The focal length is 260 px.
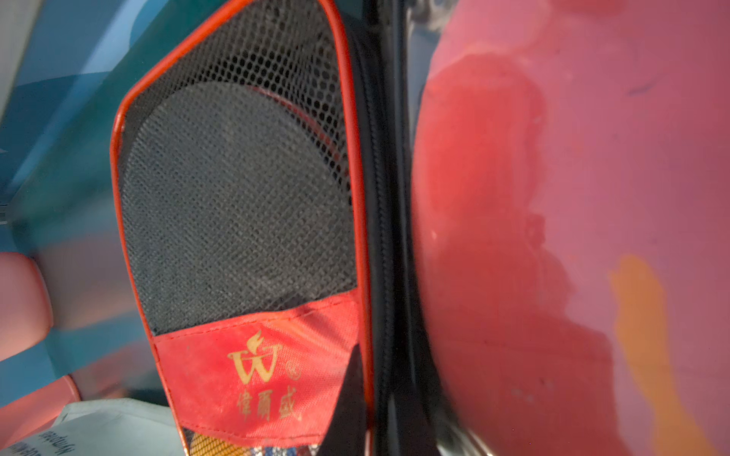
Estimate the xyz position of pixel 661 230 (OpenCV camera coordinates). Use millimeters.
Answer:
(62, 2, 53)

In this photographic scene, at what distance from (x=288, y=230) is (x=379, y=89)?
0.185 feet

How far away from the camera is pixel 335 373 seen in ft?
0.326

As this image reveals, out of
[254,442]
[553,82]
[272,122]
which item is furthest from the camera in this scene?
[254,442]

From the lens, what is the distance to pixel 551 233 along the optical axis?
0.200 ft

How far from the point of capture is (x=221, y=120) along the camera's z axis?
10.1 centimetres

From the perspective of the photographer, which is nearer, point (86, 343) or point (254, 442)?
point (254, 442)

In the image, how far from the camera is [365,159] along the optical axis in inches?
3.05

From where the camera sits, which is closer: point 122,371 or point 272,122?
point 272,122

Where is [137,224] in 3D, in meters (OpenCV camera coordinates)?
(-0.126, 0.003, 0.142)

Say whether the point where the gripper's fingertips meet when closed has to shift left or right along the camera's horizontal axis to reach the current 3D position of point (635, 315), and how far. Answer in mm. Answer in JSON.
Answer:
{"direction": "right", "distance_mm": 60}

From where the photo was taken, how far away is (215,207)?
110 millimetres

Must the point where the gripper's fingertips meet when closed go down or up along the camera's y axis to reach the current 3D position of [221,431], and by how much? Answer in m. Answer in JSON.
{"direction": "down", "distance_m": 0.057}

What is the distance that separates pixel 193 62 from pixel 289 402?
0.458ft

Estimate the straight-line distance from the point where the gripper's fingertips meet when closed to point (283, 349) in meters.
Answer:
0.037

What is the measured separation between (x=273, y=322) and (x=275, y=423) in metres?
0.049

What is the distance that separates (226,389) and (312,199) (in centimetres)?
10.9

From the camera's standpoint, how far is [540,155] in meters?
0.059

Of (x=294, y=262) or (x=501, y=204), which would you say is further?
(x=294, y=262)

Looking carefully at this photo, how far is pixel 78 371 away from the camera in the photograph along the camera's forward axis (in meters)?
0.386

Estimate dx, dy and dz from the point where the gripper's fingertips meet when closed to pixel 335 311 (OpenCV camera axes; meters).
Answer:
(-0.011, -0.018, 0.001)

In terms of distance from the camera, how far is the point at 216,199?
0.109 meters

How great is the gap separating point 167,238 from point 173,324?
4.7cm

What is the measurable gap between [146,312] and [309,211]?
0.450 ft

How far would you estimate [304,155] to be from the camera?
0.088 m

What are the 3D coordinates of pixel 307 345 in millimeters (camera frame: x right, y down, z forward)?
(-23, 47, 103)

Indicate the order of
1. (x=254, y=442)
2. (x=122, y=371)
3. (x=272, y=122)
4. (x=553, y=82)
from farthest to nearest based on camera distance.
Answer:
(x=122, y=371) > (x=254, y=442) > (x=272, y=122) > (x=553, y=82)
